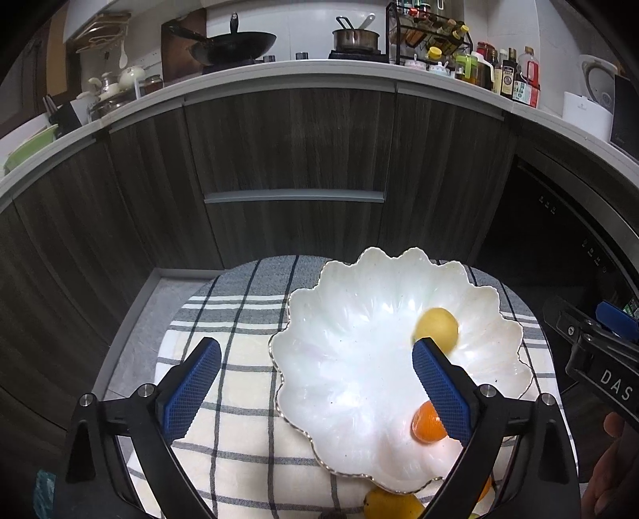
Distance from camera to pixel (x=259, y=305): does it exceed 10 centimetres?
yes
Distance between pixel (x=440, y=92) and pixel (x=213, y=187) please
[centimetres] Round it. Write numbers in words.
seventy-four centimetres
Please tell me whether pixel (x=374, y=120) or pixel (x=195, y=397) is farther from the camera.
pixel (x=374, y=120)
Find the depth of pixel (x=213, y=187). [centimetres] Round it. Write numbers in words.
seventy-one centimetres
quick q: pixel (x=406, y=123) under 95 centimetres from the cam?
yes
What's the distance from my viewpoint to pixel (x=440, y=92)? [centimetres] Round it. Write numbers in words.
forty-six centimetres
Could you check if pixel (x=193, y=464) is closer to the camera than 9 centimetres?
no
